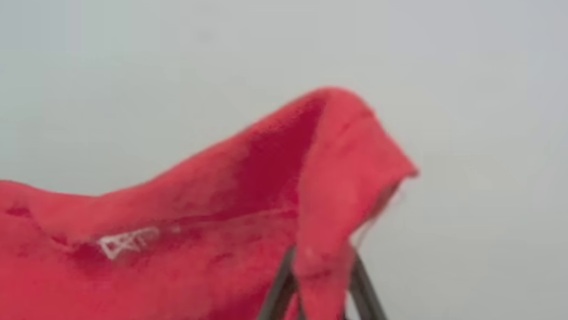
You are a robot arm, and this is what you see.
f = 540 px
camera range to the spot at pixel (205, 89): 625 mm.
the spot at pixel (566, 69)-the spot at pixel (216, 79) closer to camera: The spot at pixel (566, 69).
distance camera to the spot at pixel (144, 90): 680 mm.
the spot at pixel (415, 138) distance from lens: 503 mm.
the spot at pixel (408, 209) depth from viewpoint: 528 mm.
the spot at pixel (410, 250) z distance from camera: 541 mm.
